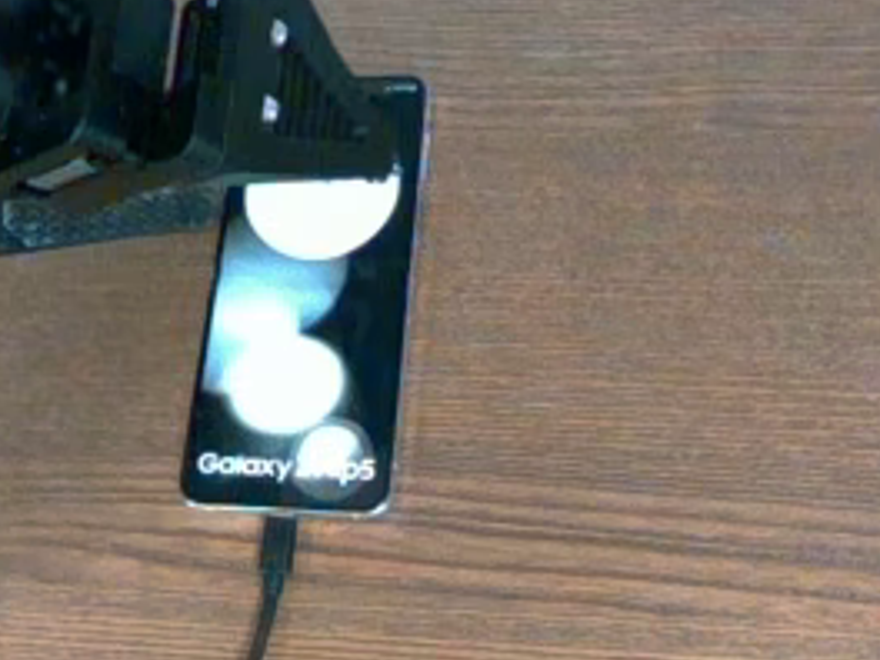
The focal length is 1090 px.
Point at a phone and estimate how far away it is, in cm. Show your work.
Position in the image: (291, 435)
Edge pixels: (214, 282), (409, 302)
Size in pixels = √((409 − 214)² + (302 − 282)²) = 196 px
Real size ≈ 7.0 cm
Depth = focal length × real size / size in pixels = 1090 × 7.0 / 196 = 38.9 cm
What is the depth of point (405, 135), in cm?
39.6
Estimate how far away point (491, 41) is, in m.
0.410
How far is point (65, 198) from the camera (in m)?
0.284
